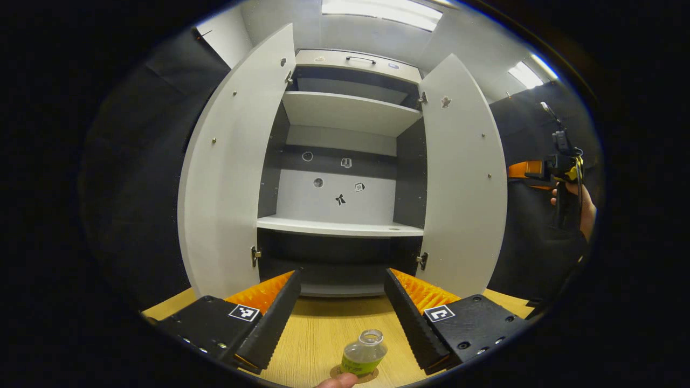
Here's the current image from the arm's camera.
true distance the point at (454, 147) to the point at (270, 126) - 455 mm
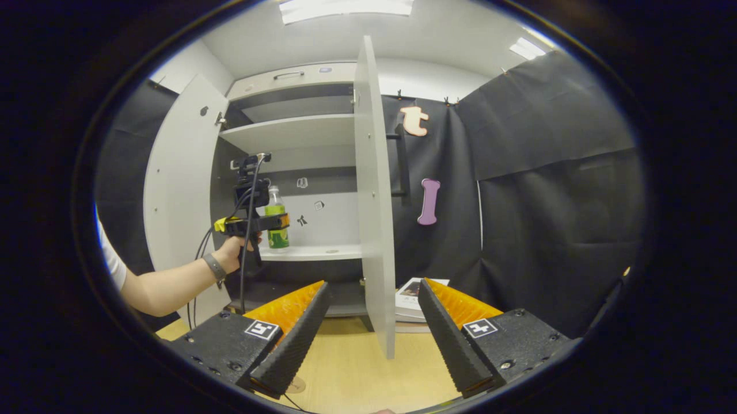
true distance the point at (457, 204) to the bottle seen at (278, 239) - 968 mm
